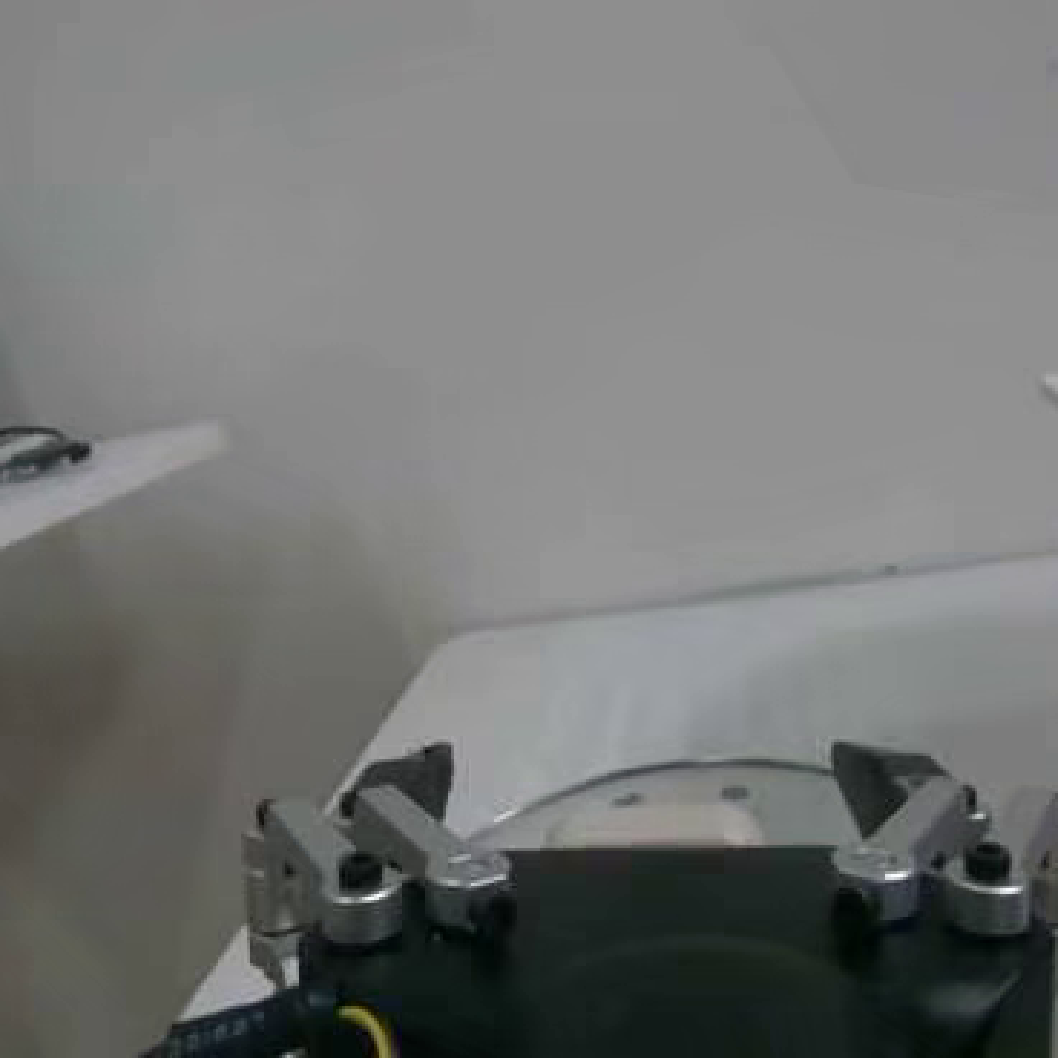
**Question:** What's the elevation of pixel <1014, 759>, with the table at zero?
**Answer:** Its height is 0.000 m.

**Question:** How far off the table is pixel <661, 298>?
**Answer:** It's 0.226 m up.

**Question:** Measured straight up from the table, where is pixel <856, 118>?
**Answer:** Its height is 0.316 m.

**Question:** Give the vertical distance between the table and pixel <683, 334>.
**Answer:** Its height is 0.198 m.

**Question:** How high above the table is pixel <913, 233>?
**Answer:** It's 0.238 m up.

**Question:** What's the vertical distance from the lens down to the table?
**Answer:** It's 0.276 m up.

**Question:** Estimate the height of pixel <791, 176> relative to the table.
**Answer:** It's 0.289 m up.

